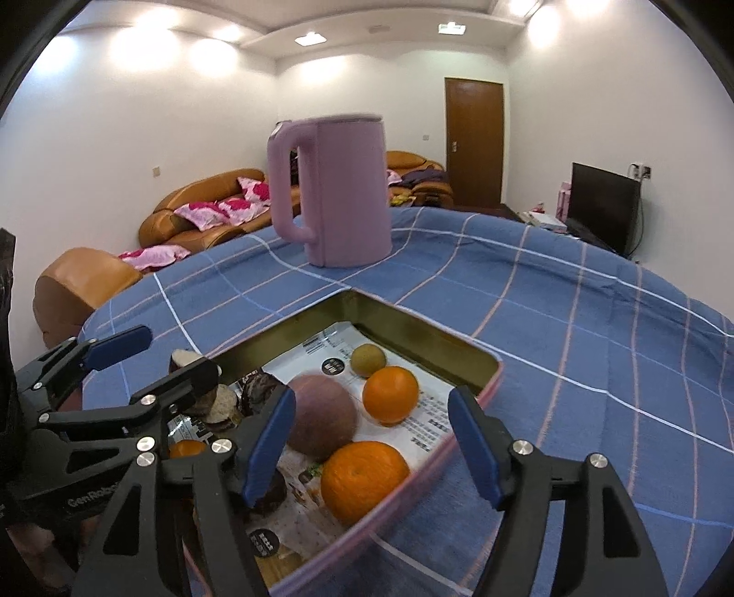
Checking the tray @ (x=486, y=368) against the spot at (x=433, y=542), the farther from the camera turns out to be the tray @ (x=486, y=368).
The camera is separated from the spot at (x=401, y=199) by 237.9 cm.
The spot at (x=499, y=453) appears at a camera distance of 7.1 cm.
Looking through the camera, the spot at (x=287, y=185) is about 30.4 cm away.
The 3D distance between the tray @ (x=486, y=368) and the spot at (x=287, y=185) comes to 29.3 cm.
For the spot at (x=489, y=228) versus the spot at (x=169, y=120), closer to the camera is the spot at (x=489, y=228).
